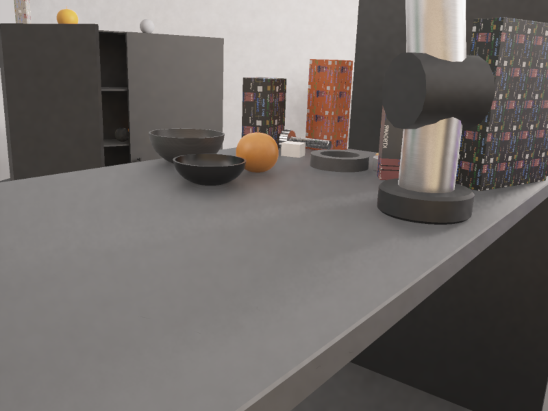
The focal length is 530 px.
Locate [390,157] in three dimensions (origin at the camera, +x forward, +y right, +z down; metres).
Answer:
(0.907, 0.197, -0.081)

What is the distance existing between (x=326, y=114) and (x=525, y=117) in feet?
1.392

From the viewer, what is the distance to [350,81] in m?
1.196

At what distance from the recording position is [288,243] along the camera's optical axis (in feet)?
1.885

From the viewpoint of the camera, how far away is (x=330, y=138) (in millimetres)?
1183

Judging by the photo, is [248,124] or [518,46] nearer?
[518,46]

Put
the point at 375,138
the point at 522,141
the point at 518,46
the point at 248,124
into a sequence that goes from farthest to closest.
the point at 375,138 > the point at 248,124 > the point at 522,141 > the point at 518,46

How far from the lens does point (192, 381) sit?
1.050 feet

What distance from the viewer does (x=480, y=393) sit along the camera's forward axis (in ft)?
5.064

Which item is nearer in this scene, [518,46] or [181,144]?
[518,46]

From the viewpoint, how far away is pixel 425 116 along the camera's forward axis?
640mm

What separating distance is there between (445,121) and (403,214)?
12.4cm

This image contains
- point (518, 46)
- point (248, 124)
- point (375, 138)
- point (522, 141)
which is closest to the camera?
point (518, 46)

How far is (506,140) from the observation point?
34.24 inches

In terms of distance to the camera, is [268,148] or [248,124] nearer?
[268,148]

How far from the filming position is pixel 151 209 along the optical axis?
0.683m

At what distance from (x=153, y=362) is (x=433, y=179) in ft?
1.488

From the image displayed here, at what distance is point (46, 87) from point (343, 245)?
1.473 m

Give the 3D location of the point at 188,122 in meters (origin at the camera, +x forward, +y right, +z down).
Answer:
(2.203, -0.354, -0.343)

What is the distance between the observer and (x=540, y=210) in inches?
53.46

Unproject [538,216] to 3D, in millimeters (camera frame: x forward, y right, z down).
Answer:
(1363, 673, 27)

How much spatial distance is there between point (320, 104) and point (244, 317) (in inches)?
33.49

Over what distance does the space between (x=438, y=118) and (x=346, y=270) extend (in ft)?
0.843
